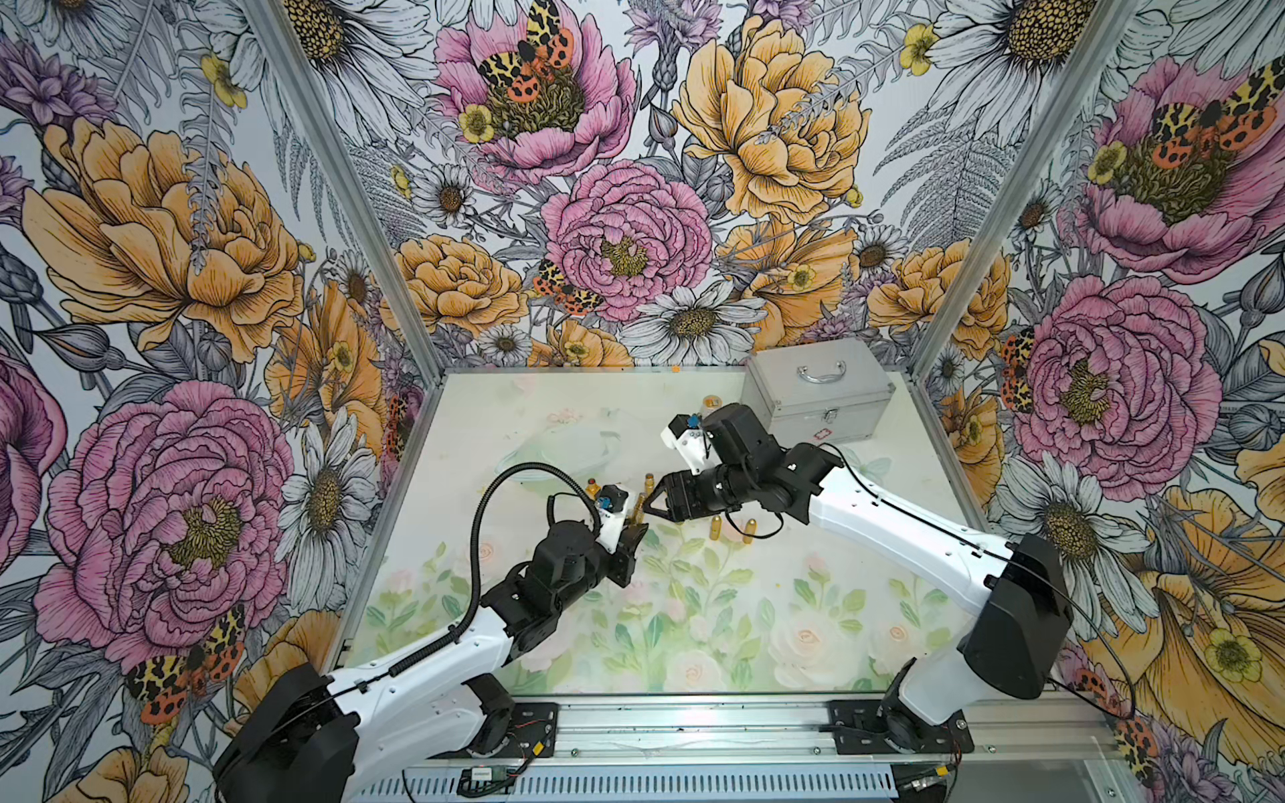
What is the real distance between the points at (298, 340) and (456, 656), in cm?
58.3
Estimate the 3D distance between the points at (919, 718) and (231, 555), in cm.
91.4
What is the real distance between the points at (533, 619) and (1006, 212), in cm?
107.1
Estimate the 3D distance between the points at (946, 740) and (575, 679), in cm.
55.7
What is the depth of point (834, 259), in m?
1.047
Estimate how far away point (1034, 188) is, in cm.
90.0
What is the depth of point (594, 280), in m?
1.079
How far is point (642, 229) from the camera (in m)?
0.995
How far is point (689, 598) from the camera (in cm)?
88.7
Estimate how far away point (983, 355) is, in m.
1.042
